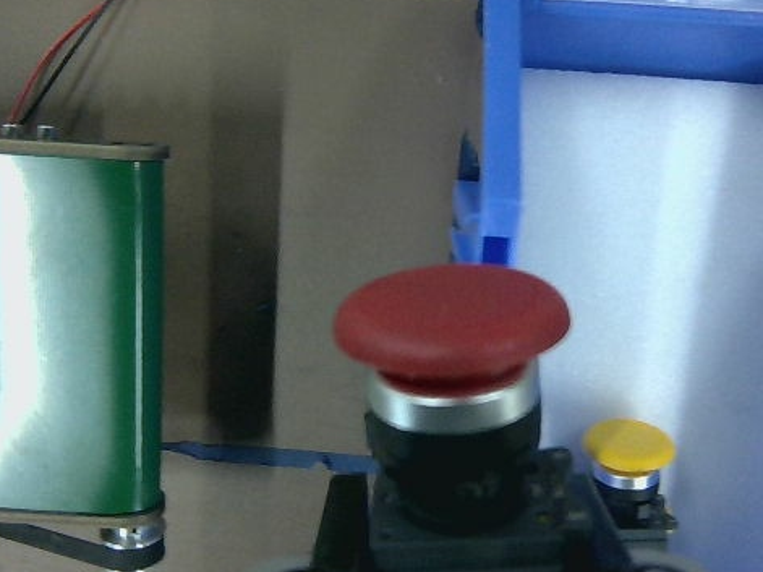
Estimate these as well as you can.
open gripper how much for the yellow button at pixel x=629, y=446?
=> The yellow button at pixel x=629, y=446: about 3.9 cm.
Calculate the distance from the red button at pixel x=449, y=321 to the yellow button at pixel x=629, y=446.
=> That's roughly 22.7 cm.
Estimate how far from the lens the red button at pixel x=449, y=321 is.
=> Its depth is about 12.9 cm.
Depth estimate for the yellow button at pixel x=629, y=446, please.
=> It's about 32.4 cm away.
